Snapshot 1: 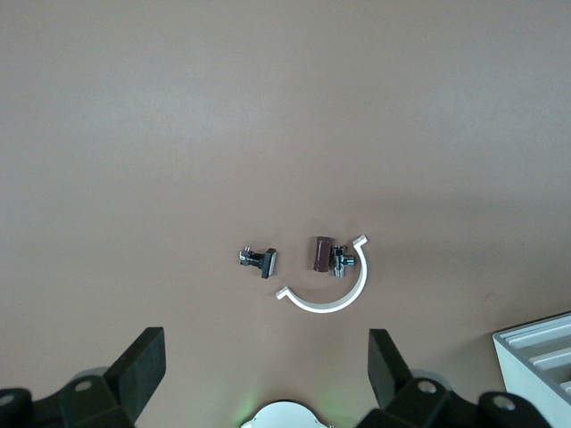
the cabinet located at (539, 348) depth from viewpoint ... 64 centimeters
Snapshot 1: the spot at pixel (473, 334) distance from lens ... 67 centimeters
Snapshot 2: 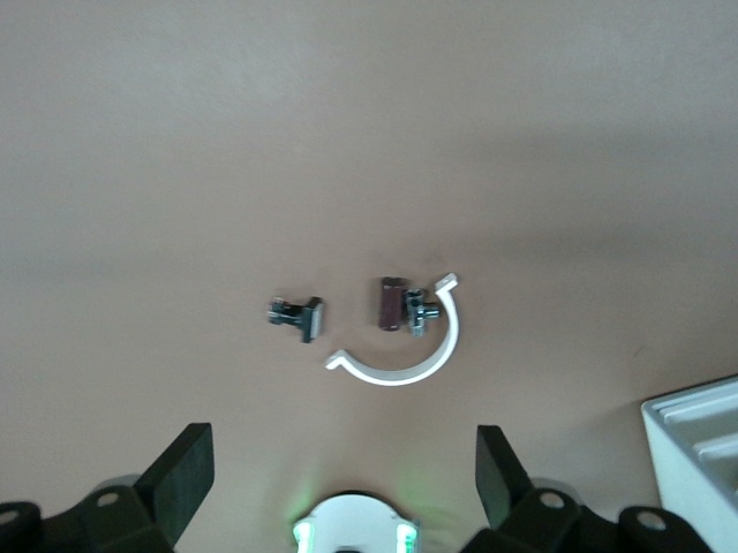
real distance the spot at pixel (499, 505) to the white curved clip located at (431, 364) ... 45 centimeters
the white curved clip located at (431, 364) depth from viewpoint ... 57 centimeters
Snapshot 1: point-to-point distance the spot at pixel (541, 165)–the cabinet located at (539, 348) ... 34 centimeters
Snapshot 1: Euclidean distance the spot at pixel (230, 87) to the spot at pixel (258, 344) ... 49 centimeters
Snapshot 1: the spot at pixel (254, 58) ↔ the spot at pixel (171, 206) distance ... 30 centimeters
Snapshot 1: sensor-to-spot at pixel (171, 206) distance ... 64 centimeters
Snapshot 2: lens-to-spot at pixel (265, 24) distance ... 45 centimeters
